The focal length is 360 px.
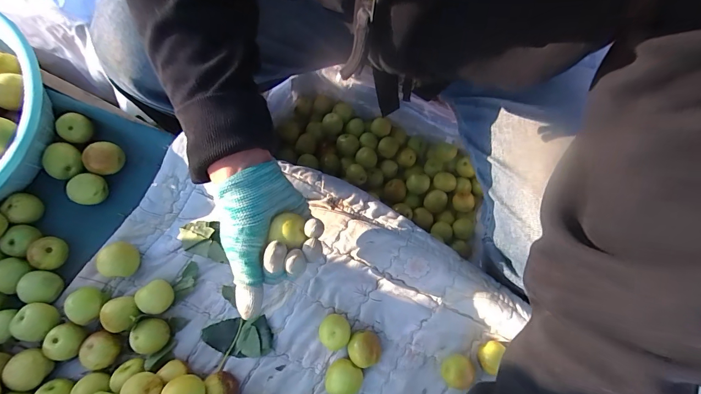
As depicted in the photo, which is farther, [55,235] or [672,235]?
[55,235]

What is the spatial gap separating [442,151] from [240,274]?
440mm

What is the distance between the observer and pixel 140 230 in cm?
41.1

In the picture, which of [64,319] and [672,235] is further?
[64,319]

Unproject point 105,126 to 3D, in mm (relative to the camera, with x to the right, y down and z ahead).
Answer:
(-298, -86, 443)

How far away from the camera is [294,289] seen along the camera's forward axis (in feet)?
1.303

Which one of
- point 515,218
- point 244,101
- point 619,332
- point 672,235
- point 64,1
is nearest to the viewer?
point 672,235

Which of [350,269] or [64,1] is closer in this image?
[350,269]

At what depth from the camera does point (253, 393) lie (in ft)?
1.214

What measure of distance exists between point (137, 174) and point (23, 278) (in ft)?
0.484

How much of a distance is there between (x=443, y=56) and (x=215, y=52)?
0.604ft

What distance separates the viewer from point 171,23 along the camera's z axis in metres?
0.289

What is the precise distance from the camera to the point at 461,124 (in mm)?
472

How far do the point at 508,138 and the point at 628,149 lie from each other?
0.700ft

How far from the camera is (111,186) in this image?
0.425m

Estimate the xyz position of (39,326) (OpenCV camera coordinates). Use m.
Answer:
(-0.307, 0.128, 0.360)

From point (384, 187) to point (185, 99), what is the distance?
0.381 metres

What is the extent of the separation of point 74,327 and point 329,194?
29.3 cm

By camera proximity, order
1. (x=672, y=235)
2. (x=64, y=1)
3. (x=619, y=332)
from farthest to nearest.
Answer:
(x=64, y=1)
(x=619, y=332)
(x=672, y=235)

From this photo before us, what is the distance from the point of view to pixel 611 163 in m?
0.191

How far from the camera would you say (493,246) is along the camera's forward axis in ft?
1.336

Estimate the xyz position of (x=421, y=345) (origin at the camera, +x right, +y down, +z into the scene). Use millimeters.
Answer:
(75, 157, 386)

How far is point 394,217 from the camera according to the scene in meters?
0.438
